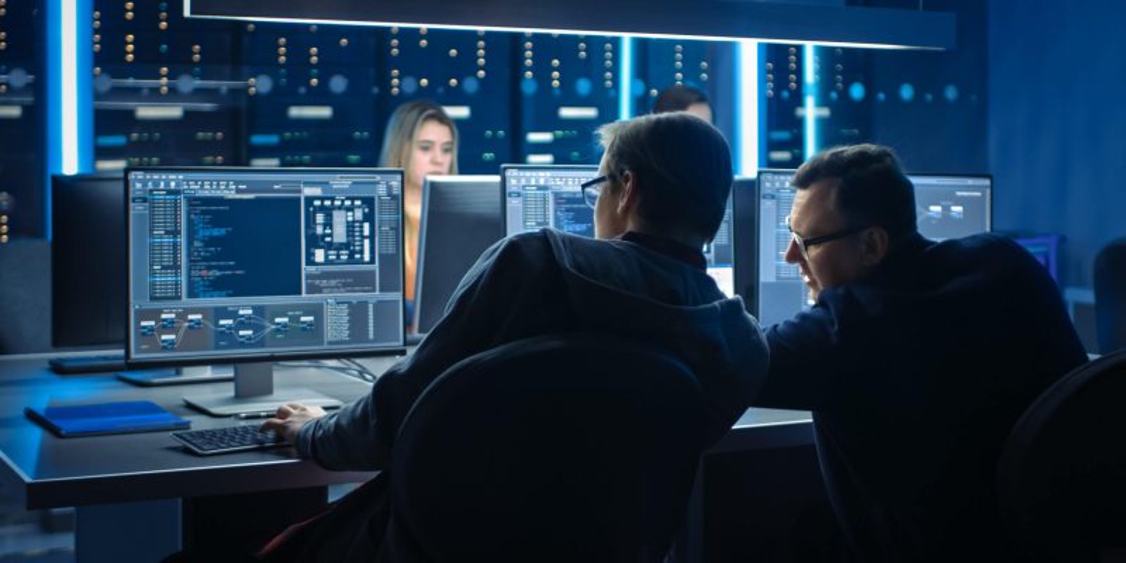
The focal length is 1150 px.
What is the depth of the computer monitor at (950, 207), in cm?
294.5
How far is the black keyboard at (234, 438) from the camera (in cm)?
179.9
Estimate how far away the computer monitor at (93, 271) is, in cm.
245.5
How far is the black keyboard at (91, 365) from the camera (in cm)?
261.1
